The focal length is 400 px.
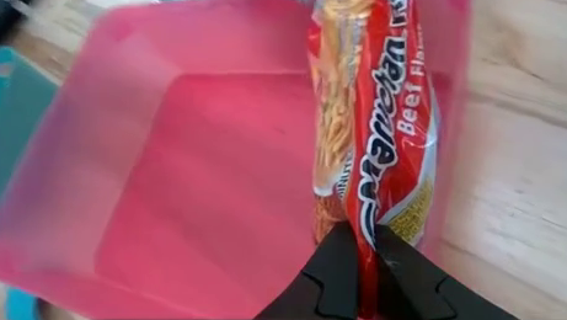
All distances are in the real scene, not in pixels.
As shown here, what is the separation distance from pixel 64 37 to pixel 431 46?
1.306 ft

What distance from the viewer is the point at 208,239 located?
0.858 ft

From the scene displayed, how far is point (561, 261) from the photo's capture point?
16.5cm

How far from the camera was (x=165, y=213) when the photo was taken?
0.946 feet

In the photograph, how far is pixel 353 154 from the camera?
0.101 metres

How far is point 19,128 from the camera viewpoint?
1.131 feet

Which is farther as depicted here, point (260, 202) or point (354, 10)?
point (260, 202)

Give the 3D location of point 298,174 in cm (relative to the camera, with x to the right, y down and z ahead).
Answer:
(1.0, 0.9, 24.9)

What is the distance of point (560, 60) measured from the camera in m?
0.200

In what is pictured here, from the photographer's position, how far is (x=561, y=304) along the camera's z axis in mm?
158

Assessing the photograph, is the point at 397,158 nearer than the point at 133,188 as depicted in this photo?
Yes

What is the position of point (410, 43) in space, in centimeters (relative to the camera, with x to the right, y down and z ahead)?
(3.6, -3.3, 11.0)

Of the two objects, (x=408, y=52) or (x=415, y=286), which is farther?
(x=408, y=52)

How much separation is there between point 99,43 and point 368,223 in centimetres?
26.7

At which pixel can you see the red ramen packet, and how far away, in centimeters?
(365, 123), 10.0 centimeters

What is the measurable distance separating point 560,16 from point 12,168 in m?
0.397

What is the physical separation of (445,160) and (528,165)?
4.0cm

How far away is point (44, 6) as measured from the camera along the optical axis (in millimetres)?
516
